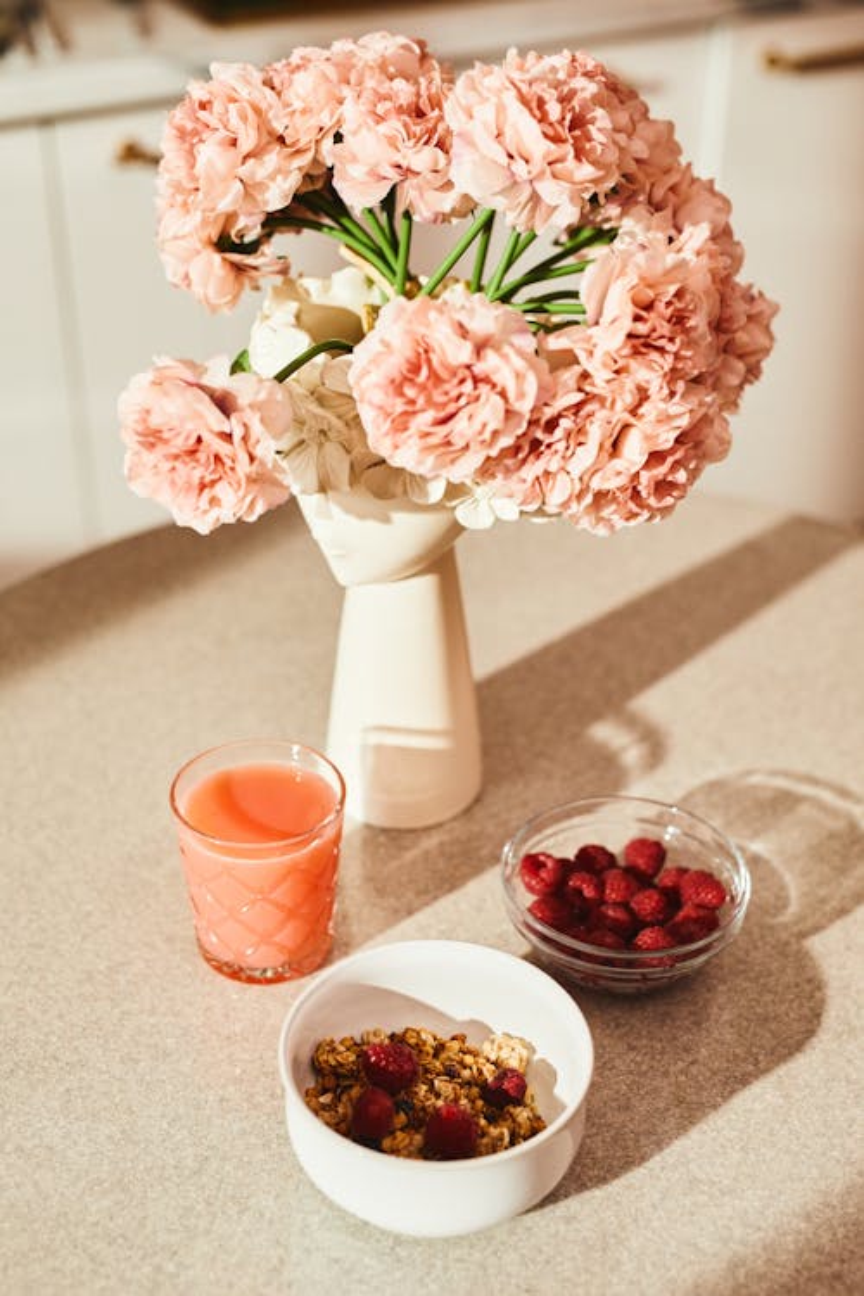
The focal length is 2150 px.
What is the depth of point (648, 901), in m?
1.004
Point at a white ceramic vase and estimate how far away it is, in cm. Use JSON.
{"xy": [398, 660], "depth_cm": 109.0}
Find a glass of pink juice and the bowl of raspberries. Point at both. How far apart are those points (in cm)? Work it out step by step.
Glass of pink juice: pixel (261, 856), depth ≈ 99.5 cm
Bowl of raspberries: pixel (624, 890), depth ≈ 101.4 cm
Offset in the image plane ≈ 17.1 cm
Depth offset = 101.4 − 99.5 = 1.9 cm
Total distance = √(offset in the image plane² + depth offset²) = √(17.1² + 1.9²) = 17.2 cm
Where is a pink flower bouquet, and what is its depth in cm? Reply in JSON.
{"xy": [457, 334], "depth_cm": 90.8}
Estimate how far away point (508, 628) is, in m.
1.329
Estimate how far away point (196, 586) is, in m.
1.371
